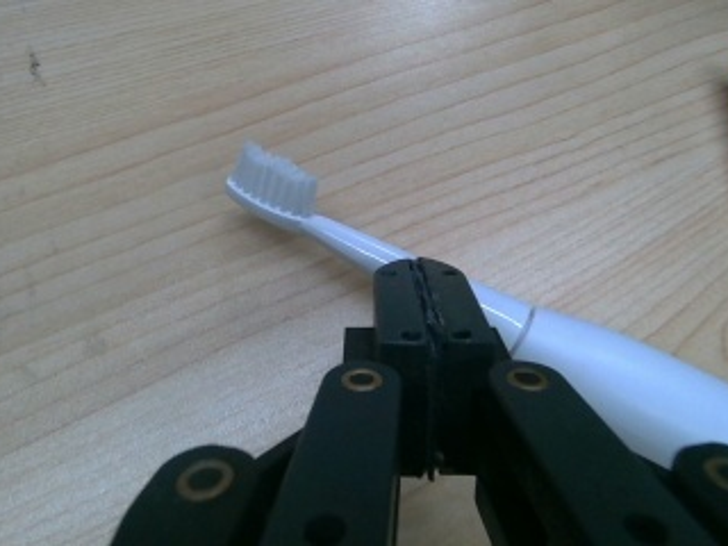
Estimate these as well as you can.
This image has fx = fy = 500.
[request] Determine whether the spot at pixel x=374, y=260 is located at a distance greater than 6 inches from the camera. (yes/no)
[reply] No.
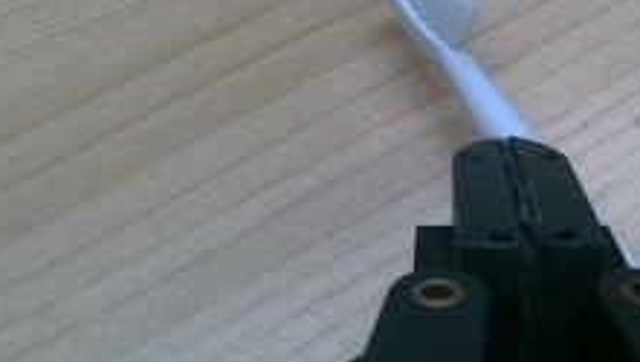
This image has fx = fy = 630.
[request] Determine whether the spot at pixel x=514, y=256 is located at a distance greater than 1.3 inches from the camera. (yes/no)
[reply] Yes.
